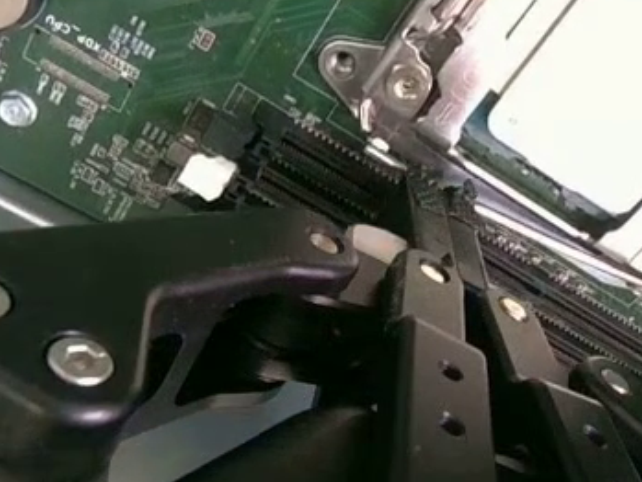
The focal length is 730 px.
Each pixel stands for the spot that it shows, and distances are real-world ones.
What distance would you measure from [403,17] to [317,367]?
2.73 inches

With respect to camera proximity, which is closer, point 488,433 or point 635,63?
point 488,433

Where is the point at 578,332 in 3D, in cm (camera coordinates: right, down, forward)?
(6.3, 2.2, 17.5)

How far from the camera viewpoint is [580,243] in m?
0.16

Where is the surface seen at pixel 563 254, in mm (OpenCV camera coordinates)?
(56, 3, 163)

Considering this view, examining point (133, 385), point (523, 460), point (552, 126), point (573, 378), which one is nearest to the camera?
point (133, 385)

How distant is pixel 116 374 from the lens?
0.235 ft

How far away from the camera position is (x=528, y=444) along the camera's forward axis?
93 mm

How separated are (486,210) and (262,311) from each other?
2.81 inches

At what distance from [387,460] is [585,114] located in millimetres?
92

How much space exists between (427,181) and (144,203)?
64mm

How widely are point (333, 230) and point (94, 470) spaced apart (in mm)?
56

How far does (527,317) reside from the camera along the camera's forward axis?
0.12m

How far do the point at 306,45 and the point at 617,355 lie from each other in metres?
0.11

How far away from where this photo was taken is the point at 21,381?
6.6cm

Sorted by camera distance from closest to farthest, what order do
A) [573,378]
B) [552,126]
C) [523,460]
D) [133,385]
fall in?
[133,385]
[523,460]
[573,378]
[552,126]

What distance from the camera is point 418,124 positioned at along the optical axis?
0.14 meters

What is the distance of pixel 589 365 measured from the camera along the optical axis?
0.12 metres

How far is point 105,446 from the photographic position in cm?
7.0

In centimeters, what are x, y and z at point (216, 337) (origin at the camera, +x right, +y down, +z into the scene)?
(-1.5, 1.4, 10.7)

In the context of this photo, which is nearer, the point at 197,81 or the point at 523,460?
the point at 523,460

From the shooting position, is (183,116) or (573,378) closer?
(573,378)

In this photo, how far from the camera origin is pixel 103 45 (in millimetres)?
150
